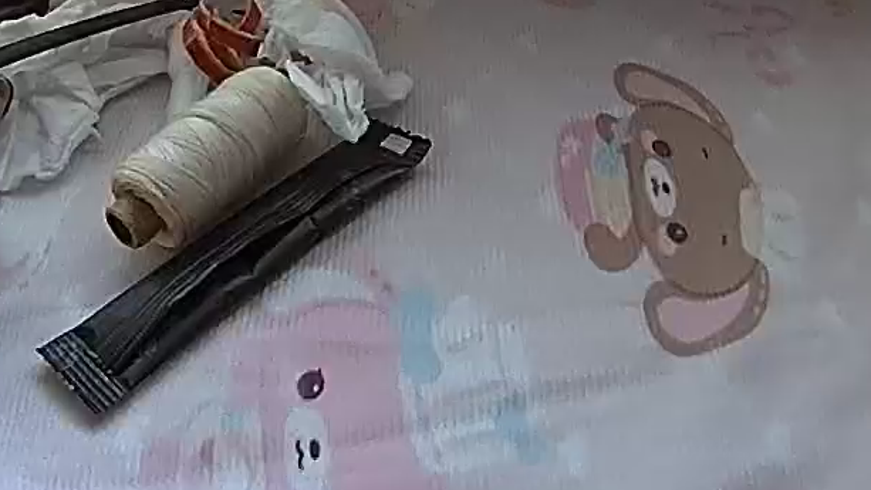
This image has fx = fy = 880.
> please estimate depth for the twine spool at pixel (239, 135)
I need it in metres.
0.19 metres
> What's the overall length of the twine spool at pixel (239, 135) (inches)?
2 inches
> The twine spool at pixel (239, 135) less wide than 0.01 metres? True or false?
False
